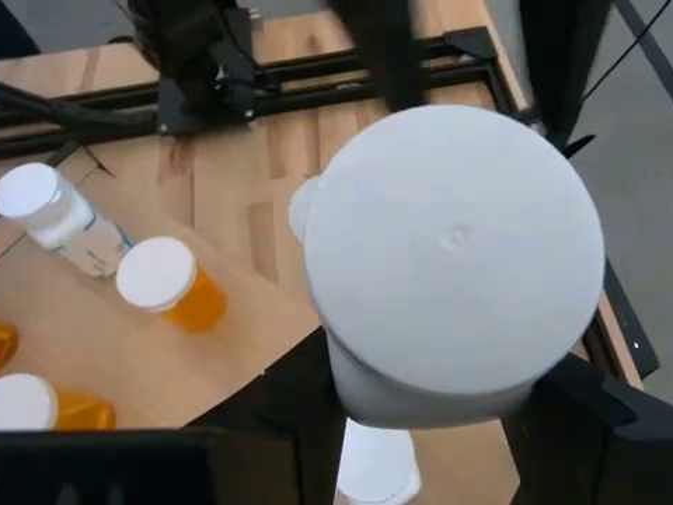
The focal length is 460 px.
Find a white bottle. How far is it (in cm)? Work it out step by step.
Location: (38, 201)
Edges: (42, 246), (80, 194)
Apparent span = sqrt((80 - 42)^2 + (246 - 194)^2) = 64 px
True span: about 4.0 cm
Depth = focal length * true span / apparent span = 460 * 4.0 / 64 = 28.8 cm
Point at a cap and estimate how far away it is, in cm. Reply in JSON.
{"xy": [13, 406], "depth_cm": 23.4}
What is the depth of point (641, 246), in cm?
140.4
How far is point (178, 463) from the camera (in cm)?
3.5
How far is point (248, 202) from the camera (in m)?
0.534
